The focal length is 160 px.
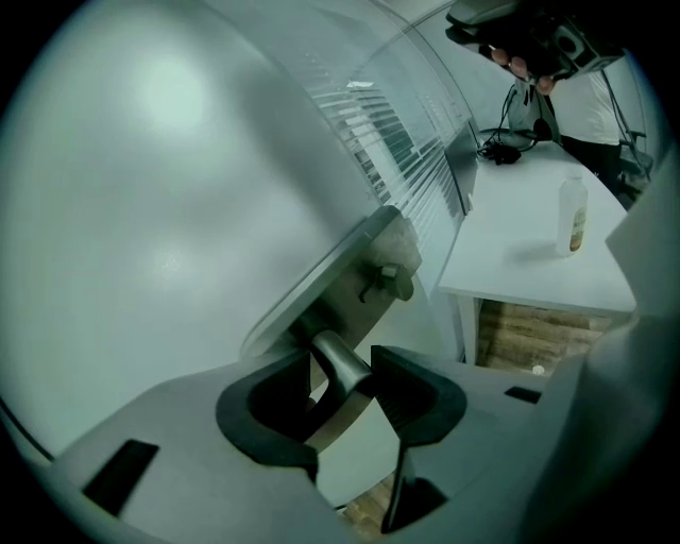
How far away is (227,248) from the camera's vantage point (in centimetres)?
14.6

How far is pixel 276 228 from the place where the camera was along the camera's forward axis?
0.175 m

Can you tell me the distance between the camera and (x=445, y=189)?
422 millimetres

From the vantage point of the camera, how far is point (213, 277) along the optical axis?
0.139 meters

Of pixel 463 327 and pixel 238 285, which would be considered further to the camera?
pixel 463 327

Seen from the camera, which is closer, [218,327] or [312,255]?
[218,327]

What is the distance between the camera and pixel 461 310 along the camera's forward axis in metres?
0.438

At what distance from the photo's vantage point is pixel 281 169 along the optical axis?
0.170 meters

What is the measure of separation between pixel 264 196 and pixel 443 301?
0.534 meters

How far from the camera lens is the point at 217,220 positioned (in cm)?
13.7

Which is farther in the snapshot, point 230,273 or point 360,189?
point 360,189

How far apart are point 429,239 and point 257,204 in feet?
1.242

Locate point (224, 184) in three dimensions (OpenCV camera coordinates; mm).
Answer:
(-122, -92, 136)

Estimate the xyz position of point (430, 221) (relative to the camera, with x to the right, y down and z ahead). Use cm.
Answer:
(23.1, -12.7, 37.0)

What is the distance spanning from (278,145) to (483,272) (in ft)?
1.574

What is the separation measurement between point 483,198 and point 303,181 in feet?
2.295

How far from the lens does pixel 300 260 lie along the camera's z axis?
194 millimetres
